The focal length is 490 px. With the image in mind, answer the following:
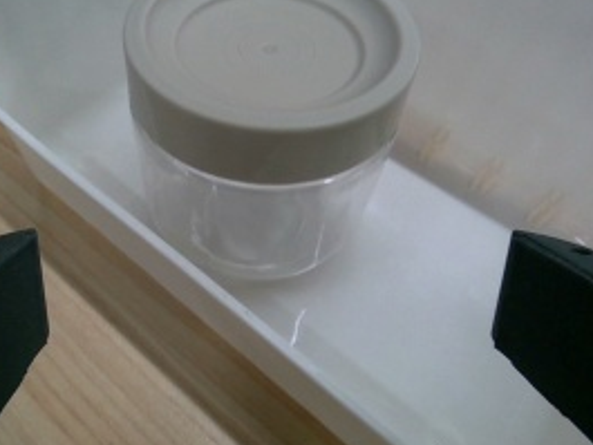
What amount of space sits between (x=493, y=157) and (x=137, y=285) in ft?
0.500

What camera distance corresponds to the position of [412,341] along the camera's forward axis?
181 millimetres

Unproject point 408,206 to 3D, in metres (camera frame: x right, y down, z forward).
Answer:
(0.046, -0.007, 0.215)

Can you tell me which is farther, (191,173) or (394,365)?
(394,365)

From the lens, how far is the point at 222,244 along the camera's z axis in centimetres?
15.9

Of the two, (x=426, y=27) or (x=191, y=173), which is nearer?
(x=191, y=173)

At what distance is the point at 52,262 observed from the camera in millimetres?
179

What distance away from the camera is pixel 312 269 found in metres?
0.189

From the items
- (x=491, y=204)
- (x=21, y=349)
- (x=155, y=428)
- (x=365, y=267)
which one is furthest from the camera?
(x=491, y=204)

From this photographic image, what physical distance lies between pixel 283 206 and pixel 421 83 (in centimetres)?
10.7

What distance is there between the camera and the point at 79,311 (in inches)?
6.69

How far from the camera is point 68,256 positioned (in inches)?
7.16

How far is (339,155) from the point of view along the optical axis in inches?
4.67

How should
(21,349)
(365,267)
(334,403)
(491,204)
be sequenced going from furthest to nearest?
(491,204) > (365,267) > (334,403) > (21,349)

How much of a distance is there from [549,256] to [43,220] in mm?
179

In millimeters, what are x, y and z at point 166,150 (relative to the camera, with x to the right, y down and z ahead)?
(-34, -19, 123)

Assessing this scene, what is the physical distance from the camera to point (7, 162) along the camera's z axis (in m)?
0.204

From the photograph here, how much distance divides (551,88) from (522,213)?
0.173 ft

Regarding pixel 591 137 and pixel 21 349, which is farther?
pixel 591 137

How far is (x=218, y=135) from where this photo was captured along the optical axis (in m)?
0.110

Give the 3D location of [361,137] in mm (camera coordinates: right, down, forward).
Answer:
(15, -20, 119)

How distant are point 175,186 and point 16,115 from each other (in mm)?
92

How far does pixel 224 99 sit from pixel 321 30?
42 millimetres
